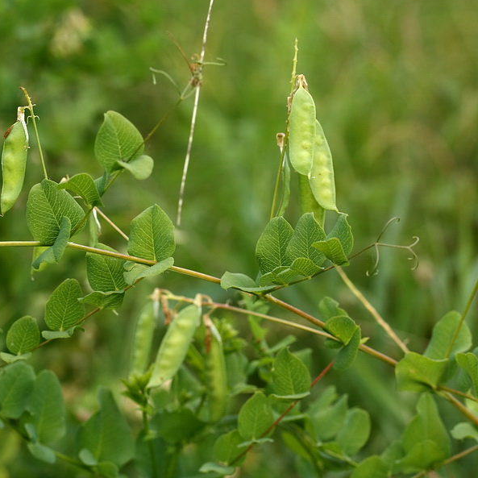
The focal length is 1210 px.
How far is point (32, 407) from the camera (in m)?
0.344
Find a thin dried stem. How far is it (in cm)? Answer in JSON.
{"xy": [372, 309], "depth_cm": 36.1}
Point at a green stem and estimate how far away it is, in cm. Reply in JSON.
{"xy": [35, 132], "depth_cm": 30.0}
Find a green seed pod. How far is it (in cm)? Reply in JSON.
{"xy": [14, 160], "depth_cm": 30.5}
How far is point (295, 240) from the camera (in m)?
0.304
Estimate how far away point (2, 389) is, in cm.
33.9
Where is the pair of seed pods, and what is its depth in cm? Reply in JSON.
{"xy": [310, 147], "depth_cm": 30.4}
